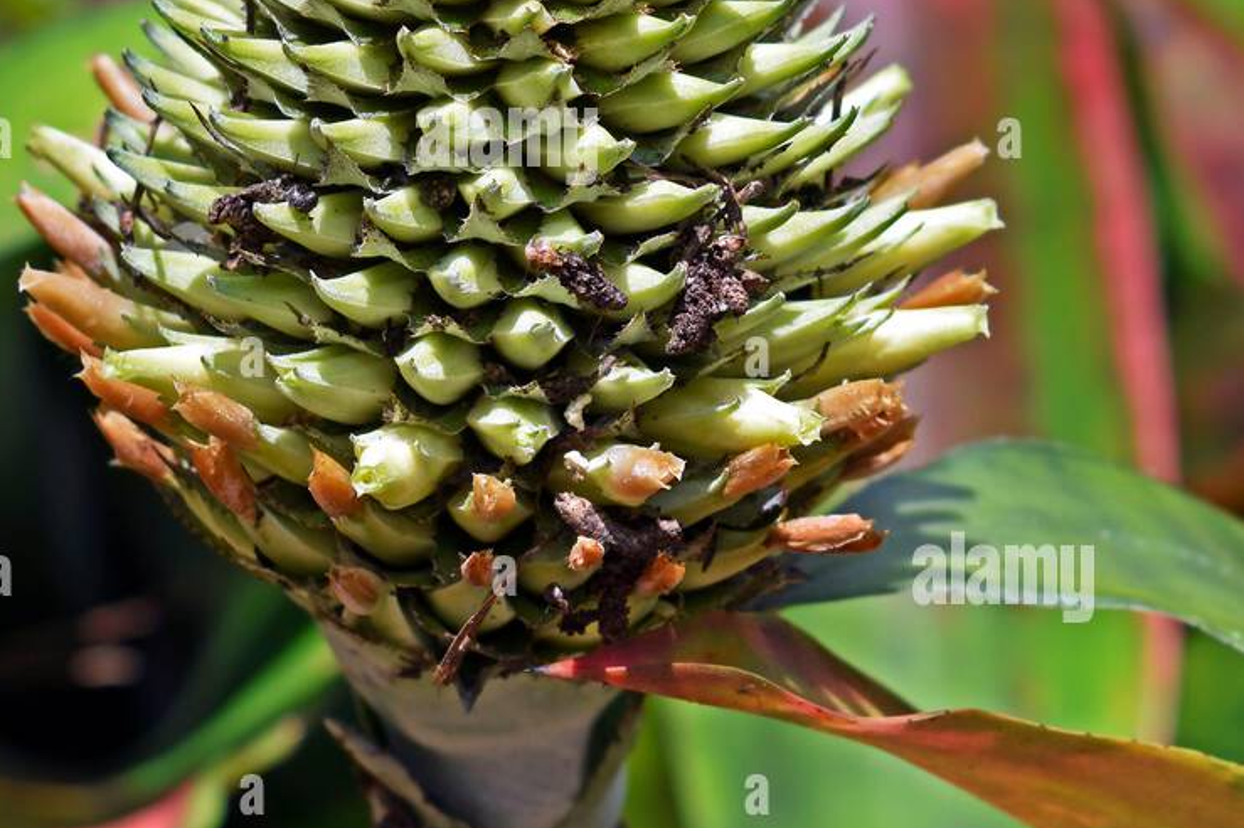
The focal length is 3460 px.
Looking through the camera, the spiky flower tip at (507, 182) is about 0.32 metres away.
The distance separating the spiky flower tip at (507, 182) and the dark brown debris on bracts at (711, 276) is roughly 0.02 metres.
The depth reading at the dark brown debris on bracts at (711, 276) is 0.32 metres.
